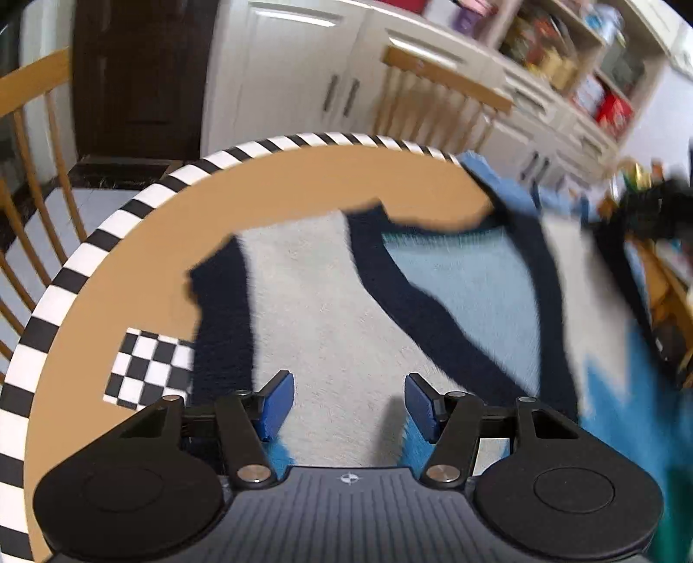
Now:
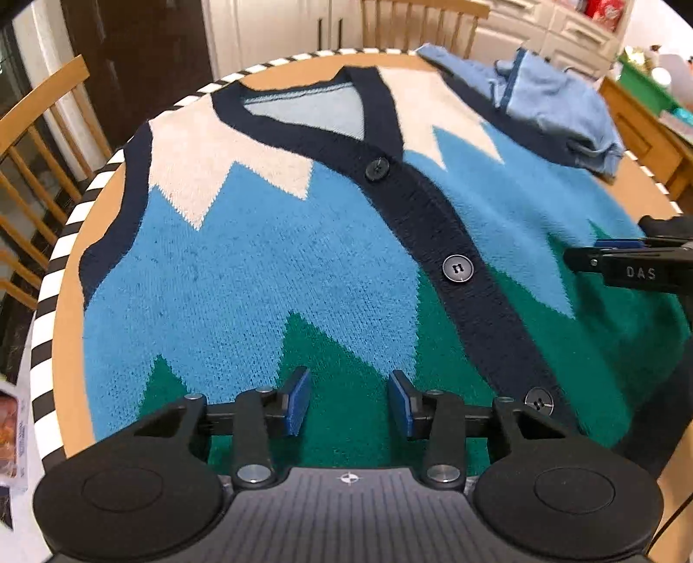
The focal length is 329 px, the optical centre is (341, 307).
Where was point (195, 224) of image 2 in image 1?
hidden
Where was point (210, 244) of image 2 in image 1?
hidden
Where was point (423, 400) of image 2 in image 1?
on the gripper
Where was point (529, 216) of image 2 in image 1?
hidden
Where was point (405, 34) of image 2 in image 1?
[419, 114]
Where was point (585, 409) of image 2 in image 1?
out of view
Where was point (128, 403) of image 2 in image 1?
out of view
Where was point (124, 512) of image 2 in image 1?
on the gripper
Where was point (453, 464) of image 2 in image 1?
on the gripper
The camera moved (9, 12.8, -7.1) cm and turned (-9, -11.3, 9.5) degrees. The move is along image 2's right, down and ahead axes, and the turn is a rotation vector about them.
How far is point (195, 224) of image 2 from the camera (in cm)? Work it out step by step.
Match in image 1: hidden, so can't triangulate
Estimated depth: about 21.0 cm
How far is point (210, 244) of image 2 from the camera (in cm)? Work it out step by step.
Match in image 1: hidden, so can't triangulate
Estimated depth: about 20.2 cm
